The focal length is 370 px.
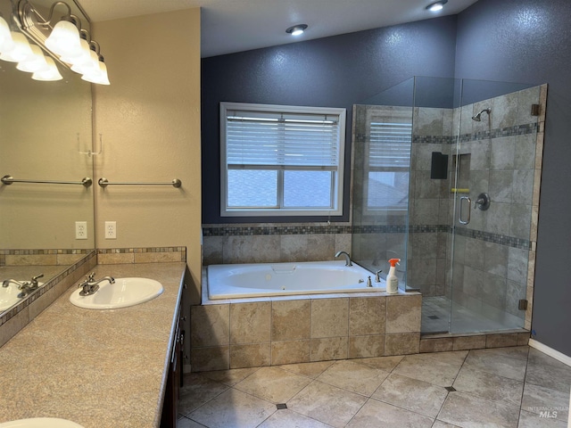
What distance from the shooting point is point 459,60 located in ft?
13.1

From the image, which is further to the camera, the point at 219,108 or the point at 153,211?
the point at 219,108

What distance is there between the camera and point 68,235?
2025mm

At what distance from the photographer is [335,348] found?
283 cm

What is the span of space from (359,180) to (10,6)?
310 cm

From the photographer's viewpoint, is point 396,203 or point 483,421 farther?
point 396,203

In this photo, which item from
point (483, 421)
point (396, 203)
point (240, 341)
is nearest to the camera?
point (483, 421)

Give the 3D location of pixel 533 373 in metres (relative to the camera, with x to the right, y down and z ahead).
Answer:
(1.77, 1.14, 2.66)

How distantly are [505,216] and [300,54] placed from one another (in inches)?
96.1

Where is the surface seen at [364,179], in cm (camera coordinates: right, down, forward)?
(81, -35, 380)

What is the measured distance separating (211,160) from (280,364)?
195cm

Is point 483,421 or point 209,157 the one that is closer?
point 483,421

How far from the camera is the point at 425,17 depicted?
12.5 feet

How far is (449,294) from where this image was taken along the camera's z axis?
365cm

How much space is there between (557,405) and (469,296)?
141cm

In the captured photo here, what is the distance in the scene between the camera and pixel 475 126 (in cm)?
358

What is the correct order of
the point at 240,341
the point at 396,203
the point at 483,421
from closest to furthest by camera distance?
the point at 483,421, the point at 240,341, the point at 396,203

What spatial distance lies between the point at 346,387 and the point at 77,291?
174cm

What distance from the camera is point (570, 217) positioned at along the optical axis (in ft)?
9.12

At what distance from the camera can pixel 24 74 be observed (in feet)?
4.84

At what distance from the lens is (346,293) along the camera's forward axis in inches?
114

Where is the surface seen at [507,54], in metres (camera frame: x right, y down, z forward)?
(2.04, -1.46, 3.42)

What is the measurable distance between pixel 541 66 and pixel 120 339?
141 inches
